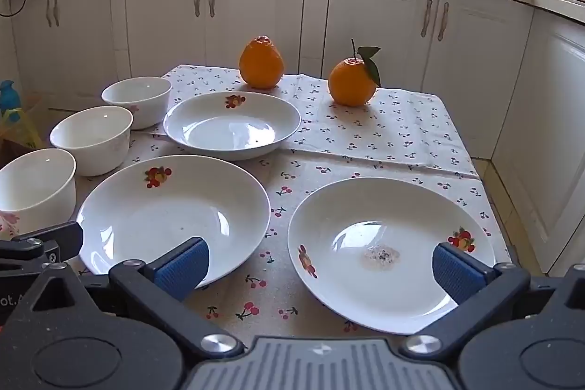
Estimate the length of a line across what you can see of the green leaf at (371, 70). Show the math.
Real size: about 5.5 cm
Edge pixels: (365, 57), (380, 86)
Size in pixels = sqrt((380 - 365)^2 + (86 - 57)^2) = 33 px
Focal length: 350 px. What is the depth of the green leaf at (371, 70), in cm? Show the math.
Depth = focal length * real size / size in pixels = 350 * 5.5 / 33 = 58.3 cm
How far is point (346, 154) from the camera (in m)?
0.46
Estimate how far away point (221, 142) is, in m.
0.45
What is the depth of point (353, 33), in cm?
118.3
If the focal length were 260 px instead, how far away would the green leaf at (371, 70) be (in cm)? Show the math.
Depth = focal length * real size / size in pixels = 260 * 5.5 / 33 = 43.3 cm
